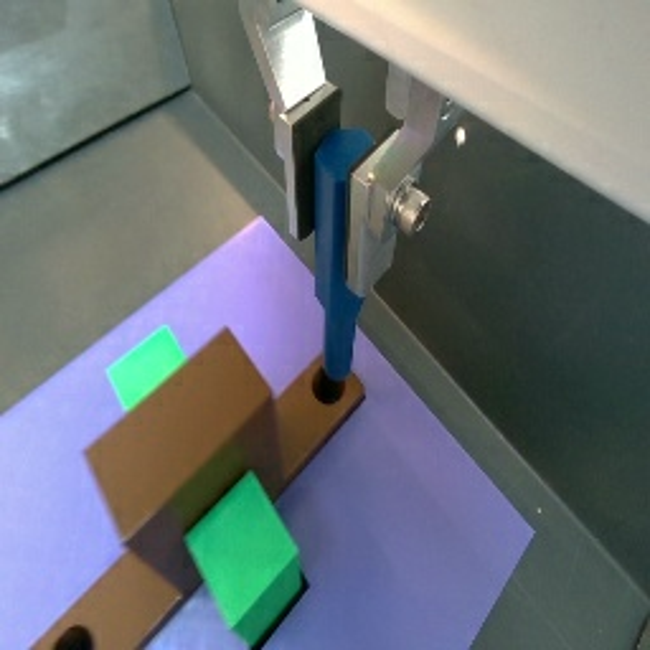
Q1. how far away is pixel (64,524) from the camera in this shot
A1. 199 millimetres.

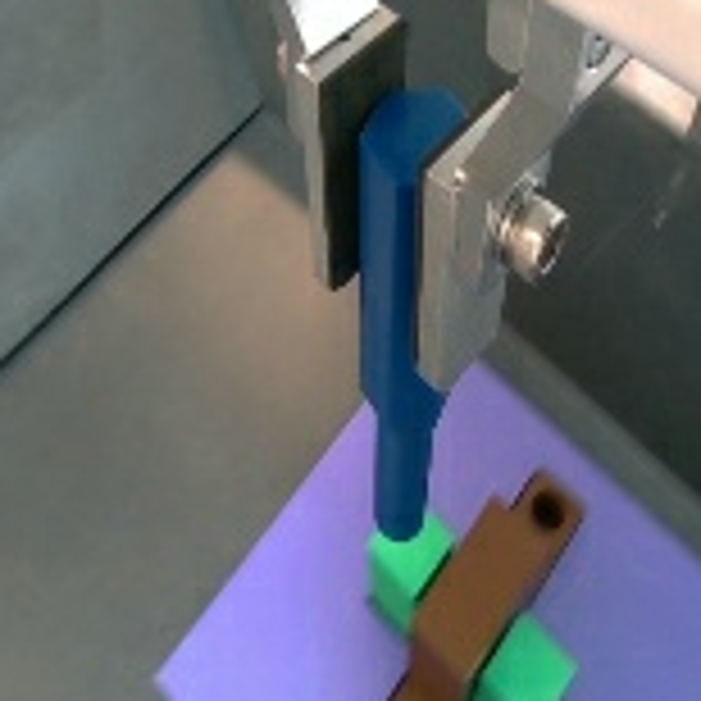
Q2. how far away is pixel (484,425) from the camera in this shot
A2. 420 millimetres.

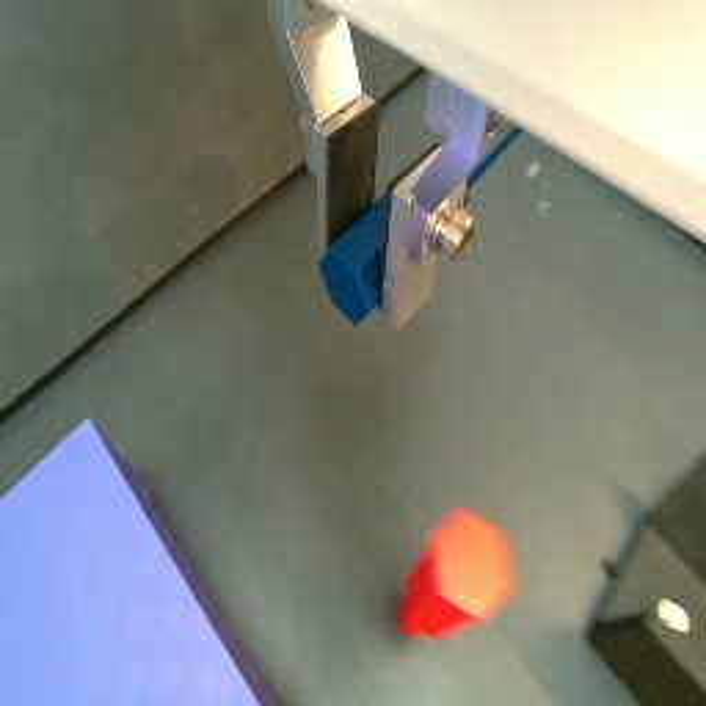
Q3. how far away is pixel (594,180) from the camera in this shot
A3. 331 millimetres.

